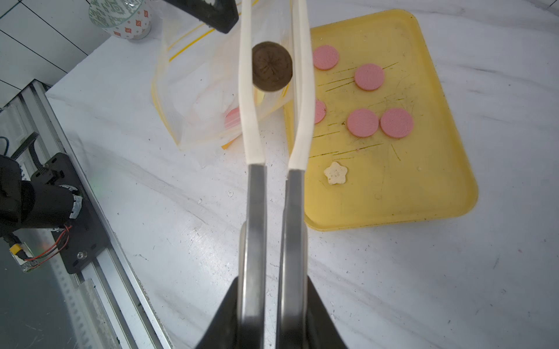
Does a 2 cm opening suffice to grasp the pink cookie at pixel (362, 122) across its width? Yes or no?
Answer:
No
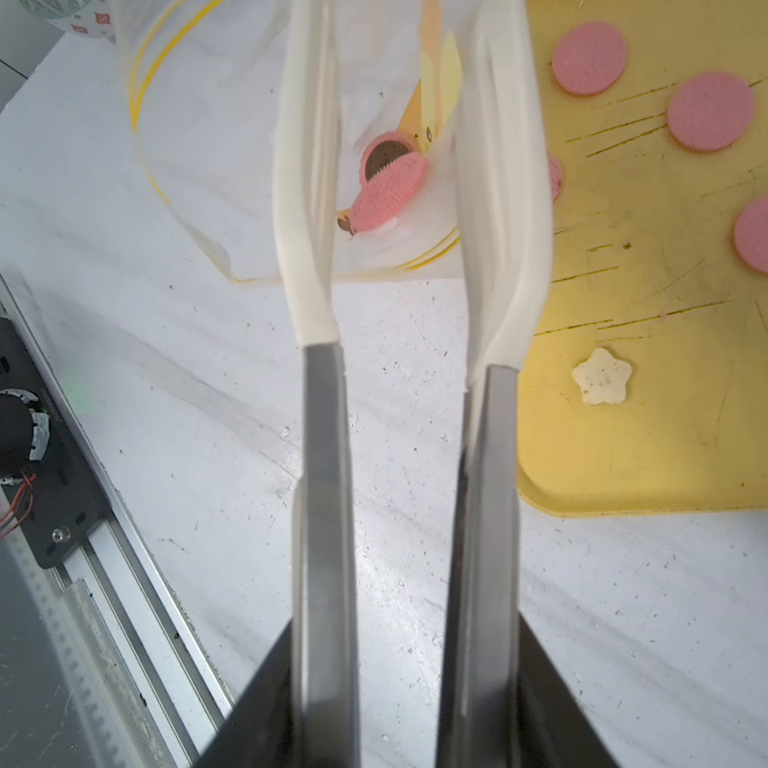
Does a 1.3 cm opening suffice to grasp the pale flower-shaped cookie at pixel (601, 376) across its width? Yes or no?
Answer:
No
